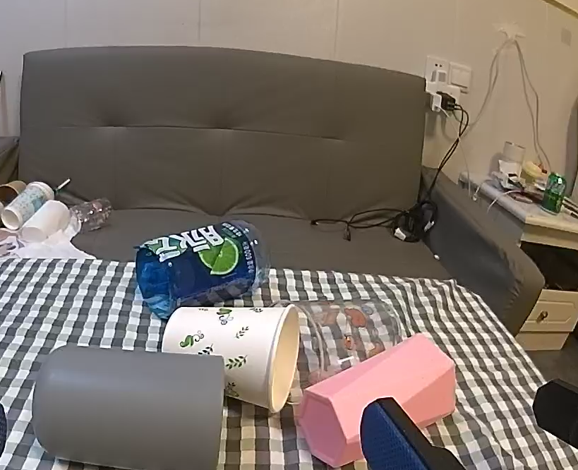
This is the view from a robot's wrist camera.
**Question:** Where in the image do you see a pink cup, and how far from the camera (in mm)?
**Answer:** 377,375, 251 millimetres

**Question:** Distance, the spot at pixel 409,118 to the spot at pixel 3,5 in mm?
**Answer:** 1234

